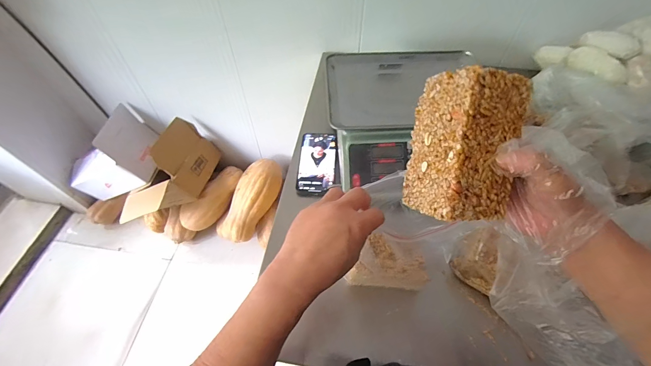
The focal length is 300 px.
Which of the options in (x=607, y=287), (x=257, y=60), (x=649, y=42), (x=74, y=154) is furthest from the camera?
(x=74, y=154)

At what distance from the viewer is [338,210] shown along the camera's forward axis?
26.5 cm

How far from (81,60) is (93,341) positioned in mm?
1036

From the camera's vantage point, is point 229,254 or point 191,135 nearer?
point 191,135

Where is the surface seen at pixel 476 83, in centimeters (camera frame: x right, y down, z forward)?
(11.0, -7.2, 21.5)

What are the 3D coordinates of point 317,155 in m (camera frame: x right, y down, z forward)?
(-0.018, -0.061, 0.649)

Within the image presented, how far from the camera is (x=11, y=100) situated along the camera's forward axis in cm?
105.9

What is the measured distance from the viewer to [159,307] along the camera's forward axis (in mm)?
1246

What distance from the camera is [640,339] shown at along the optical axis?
24.3cm

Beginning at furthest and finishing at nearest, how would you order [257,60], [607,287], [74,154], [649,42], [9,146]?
[74,154], [9,146], [257,60], [649,42], [607,287]

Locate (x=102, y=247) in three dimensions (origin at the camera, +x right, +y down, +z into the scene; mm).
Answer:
(-1028, 297, 1368)

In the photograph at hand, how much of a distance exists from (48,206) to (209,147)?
2.937 ft

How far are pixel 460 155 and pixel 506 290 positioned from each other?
26.6 cm

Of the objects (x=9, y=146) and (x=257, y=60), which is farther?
(x=9, y=146)

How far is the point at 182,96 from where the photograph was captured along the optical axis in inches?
45.25

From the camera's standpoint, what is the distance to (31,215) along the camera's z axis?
4.590 feet

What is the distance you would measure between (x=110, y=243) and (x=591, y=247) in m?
1.678

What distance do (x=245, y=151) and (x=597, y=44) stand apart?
120.5 cm

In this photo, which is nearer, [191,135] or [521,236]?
[521,236]

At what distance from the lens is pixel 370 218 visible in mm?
274

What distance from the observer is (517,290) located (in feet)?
1.247

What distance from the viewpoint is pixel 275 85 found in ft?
3.226

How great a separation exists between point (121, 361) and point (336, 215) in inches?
52.83
